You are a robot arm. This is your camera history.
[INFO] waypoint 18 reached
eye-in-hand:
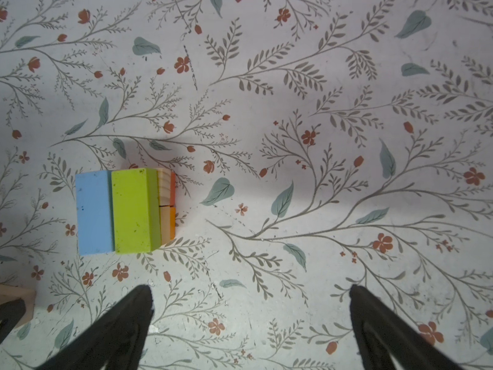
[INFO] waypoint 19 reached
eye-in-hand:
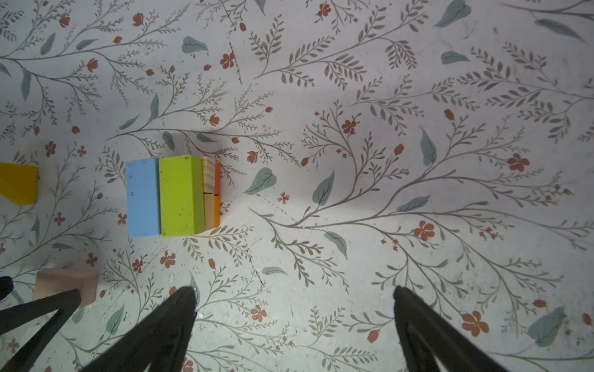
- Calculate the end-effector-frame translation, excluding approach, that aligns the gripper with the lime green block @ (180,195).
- Left 90mm / up 4mm.
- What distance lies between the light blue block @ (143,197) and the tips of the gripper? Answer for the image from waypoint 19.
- 151mm.
